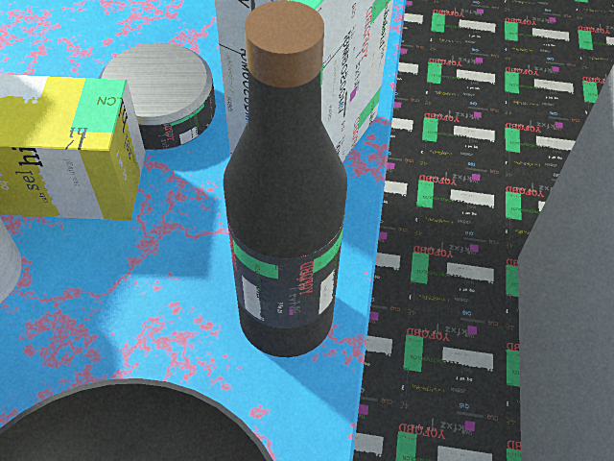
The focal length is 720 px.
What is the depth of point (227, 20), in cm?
39.9
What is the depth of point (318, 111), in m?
0.30
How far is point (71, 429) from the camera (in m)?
0.39
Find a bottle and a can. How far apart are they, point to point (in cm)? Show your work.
Bottle: at (285, 187), depth ≈ 31.4 cm
Can: at (166, 92), depth ≈ 51.9 cm
Offset in the image plane ≈ 12.3 cm
Depth offset = 51.9 - 31.4 = 20.5 cm
Straight-line distance = √(offset in the image plane² + depth offset²) = √(12.3² + 20.5²) = 23.9 cm
